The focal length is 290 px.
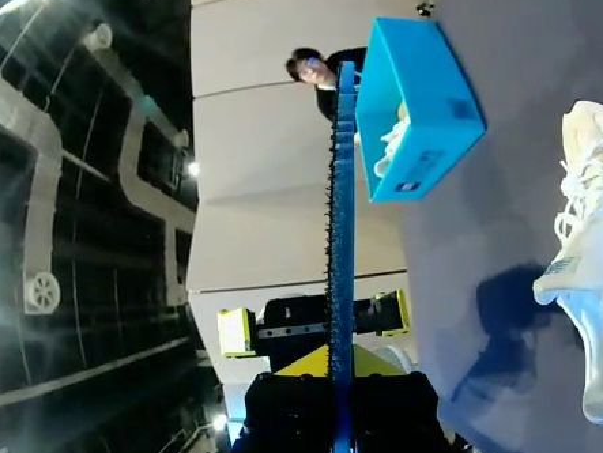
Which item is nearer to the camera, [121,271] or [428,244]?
[428,244]

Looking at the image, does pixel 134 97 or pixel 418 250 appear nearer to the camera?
pixel 418 250

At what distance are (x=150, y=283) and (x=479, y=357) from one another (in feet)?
18.183

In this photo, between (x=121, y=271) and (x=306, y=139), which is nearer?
(x=306, y=139)

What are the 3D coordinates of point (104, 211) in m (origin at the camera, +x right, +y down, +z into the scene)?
(-3.257, -0.283, 3.888)

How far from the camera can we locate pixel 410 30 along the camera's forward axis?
453 mm

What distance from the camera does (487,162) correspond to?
0.399m

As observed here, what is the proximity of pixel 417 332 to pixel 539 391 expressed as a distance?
0.596 metres

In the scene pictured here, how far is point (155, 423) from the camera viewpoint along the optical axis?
410.6 cm

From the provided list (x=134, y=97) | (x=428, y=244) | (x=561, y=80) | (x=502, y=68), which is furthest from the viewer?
(x=134, y=97)

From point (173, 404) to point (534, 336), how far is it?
21.266 ft

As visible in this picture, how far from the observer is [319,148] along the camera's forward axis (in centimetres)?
198.2

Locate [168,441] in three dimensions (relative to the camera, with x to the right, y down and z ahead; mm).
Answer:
(-2983, 4313, 4224)

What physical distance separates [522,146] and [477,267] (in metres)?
0.255

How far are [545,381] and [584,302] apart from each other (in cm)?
23.0

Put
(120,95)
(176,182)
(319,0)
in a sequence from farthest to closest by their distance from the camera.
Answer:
1. (176,182)
2. (120,95)
3. (319,0)

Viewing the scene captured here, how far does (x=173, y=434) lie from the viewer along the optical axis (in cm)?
444.1

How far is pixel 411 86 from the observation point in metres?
0.409

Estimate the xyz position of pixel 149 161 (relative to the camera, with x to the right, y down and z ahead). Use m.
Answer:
(-2.953, -1.258, 4.860)

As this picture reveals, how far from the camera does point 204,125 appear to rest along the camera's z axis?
1.989 metres

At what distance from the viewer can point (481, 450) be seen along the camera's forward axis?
15.12 inches

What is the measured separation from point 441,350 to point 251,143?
180.1 cm

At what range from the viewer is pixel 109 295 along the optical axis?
3907 millimetres
